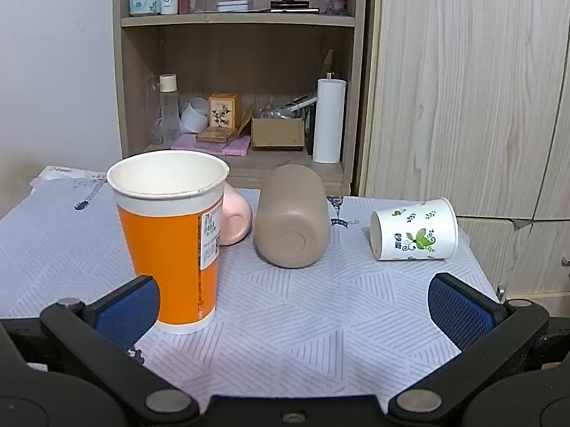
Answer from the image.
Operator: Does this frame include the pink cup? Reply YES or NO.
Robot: YES
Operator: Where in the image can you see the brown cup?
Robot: column 291, row 224
